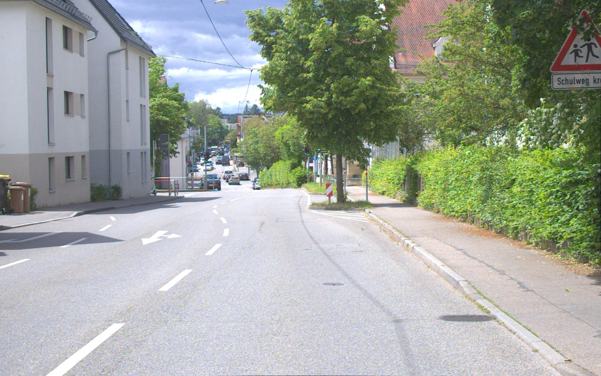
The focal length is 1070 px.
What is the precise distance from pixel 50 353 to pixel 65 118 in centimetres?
3696

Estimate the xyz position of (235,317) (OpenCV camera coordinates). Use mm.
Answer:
(-668, 1408, 11405)

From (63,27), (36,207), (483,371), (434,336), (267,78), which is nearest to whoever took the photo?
(483,371)

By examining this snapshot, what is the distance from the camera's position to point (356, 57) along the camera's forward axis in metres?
40.9

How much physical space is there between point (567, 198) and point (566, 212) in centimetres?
25

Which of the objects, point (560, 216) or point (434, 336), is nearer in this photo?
point (434, 336)

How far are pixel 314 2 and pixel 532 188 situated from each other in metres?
22.6

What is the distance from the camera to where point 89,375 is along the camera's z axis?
311 inches

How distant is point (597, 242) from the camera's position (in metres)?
14.5

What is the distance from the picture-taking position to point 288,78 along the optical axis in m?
40.7

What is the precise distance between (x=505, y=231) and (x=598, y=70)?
32.5 ft

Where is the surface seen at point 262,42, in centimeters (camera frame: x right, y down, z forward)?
(-141, -551, 4208)

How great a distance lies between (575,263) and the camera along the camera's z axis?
15583mm

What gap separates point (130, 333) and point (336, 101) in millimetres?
30643

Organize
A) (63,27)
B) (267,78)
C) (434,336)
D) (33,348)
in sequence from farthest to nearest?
(63,27)
(267,78)
(434,336)
(33,348)

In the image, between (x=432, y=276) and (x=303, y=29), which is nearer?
(x=432, y=276)

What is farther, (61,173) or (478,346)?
(61,173)

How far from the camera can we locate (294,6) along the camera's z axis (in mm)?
42851

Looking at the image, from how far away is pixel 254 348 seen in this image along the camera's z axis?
9285 mm

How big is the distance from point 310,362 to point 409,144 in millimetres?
40904

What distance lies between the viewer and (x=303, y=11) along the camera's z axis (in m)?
41.1

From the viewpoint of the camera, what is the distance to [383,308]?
12.0m

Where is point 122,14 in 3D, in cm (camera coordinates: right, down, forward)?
(-1011, -970, 6167)
